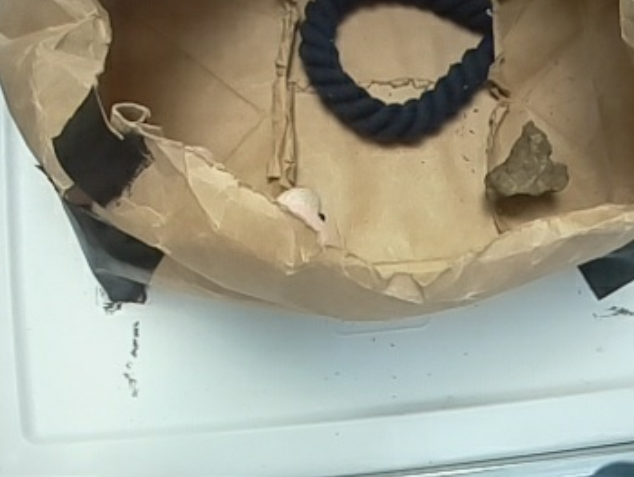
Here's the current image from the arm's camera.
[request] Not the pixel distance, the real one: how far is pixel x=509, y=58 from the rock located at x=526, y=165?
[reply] Approx. 6.2 cm
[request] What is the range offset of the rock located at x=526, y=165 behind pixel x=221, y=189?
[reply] Approx. 9.4 cm
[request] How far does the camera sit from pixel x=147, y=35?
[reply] Approx. 31.2 cm
